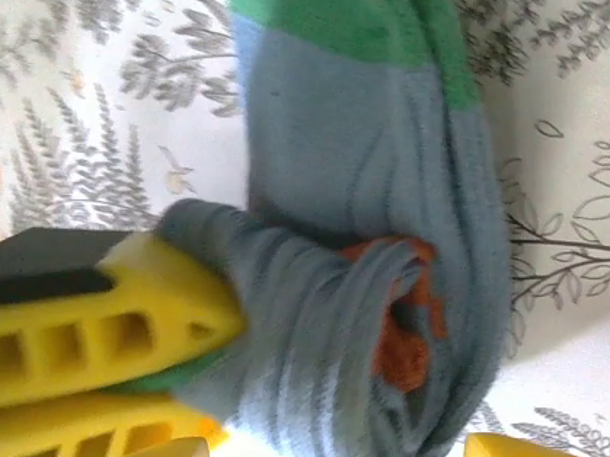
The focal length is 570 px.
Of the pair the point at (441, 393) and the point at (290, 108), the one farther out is the point at (290, 108).
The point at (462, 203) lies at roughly 4.4 in from the camera.
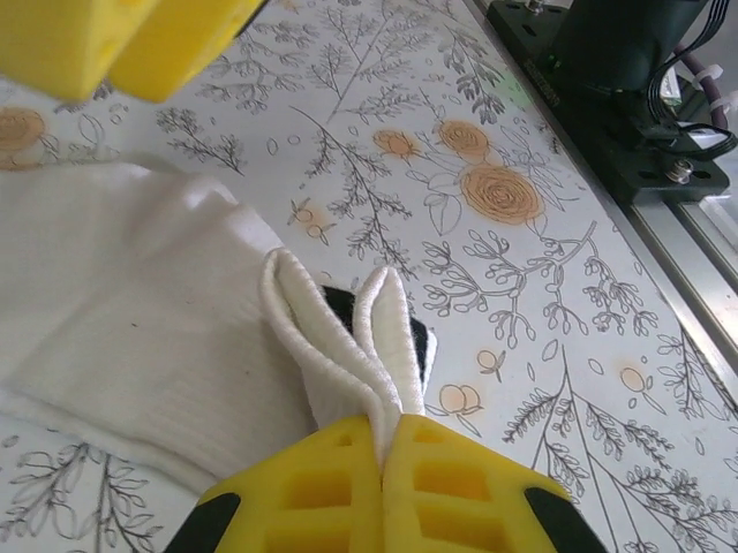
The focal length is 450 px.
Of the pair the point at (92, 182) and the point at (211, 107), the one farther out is the point at (211, 107).
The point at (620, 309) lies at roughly 7.1 in from the camera.
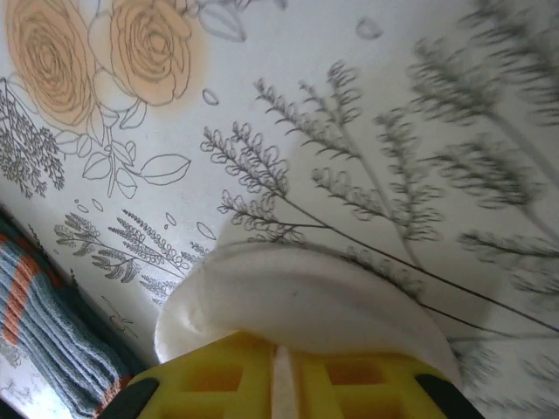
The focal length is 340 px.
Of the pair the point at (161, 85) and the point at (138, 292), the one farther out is the point at (138, 292).
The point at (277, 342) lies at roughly 3.1 in from the camera.
